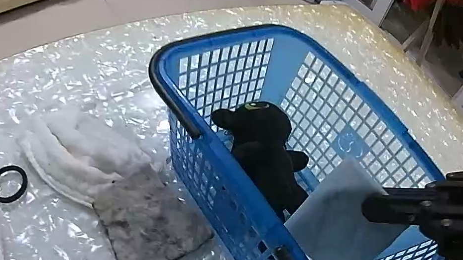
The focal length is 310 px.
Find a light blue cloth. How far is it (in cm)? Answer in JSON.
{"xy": [331, 228], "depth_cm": 20.2}
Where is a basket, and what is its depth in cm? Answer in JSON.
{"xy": [226, 69], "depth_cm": 28.1}
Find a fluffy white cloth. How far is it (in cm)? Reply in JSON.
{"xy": [71, 148], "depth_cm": 30.0}
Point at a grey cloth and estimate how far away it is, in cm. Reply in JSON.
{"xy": [151, 228], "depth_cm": 27.7}
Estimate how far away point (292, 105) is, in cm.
33.1
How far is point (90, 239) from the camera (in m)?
0.277
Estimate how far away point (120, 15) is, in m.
1.254
